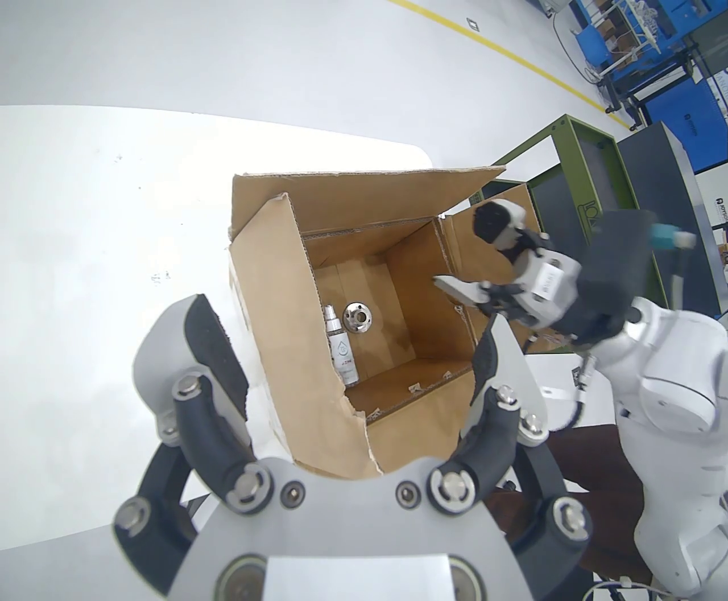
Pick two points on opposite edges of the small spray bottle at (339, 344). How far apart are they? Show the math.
Actual size ≈ 14.1 cm
Edge pixels: (329, 304), (350, 386)
Size in the image = √((350 - 329)² + (386 - 304)²) = 85 px
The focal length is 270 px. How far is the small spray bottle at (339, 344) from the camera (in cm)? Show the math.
Depth = focal length × actual size / size in the image = 270 × 14.1 / 85 = 44.8 cm
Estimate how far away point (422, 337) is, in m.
0.521
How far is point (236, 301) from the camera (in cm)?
42.5
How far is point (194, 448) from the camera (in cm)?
6.4
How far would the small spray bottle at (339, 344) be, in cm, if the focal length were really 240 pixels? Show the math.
Depth = focal length × actual size / size in the image = 240 × 14.1 / 85 = 39.8 cm
